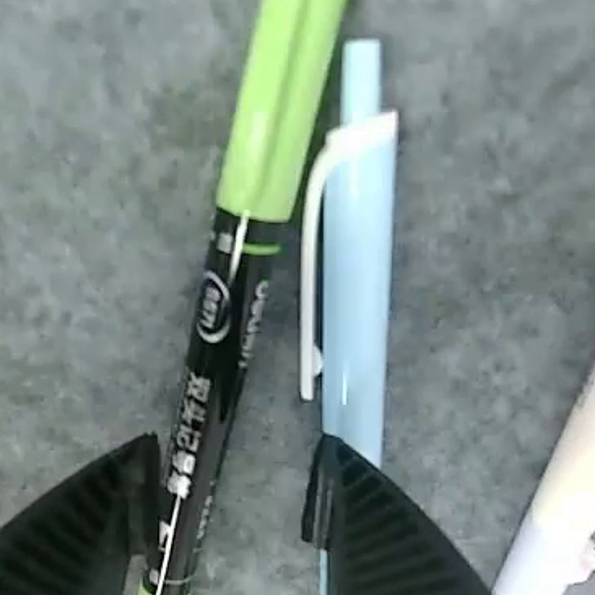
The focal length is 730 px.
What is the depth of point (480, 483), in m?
0.15
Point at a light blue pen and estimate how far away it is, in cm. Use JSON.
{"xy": [356, 163], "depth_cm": 11.6}
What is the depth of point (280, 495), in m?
0.15
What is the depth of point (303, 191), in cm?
12.5
